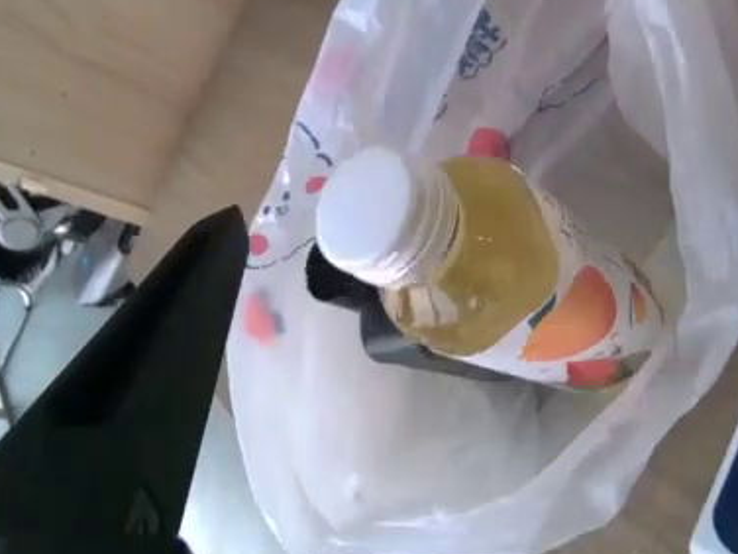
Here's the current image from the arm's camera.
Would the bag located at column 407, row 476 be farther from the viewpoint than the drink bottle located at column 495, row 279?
yes
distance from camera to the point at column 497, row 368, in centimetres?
about 23.9 cm
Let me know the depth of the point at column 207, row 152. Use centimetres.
about 63.0 cm
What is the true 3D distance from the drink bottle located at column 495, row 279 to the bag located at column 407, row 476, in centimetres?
about 17.7 cm
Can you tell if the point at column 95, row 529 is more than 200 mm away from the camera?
no
